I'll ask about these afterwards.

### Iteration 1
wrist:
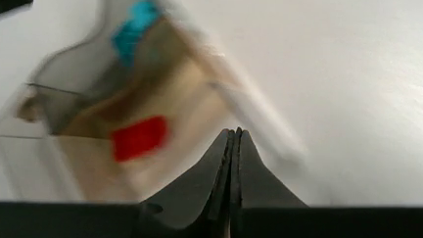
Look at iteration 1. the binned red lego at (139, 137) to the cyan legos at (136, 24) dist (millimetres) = 111

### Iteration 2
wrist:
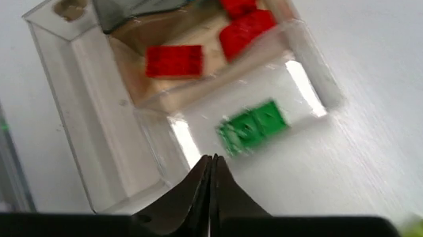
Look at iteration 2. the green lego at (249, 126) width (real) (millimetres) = 35
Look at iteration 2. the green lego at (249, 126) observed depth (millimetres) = 284
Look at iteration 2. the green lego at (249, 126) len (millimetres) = 63
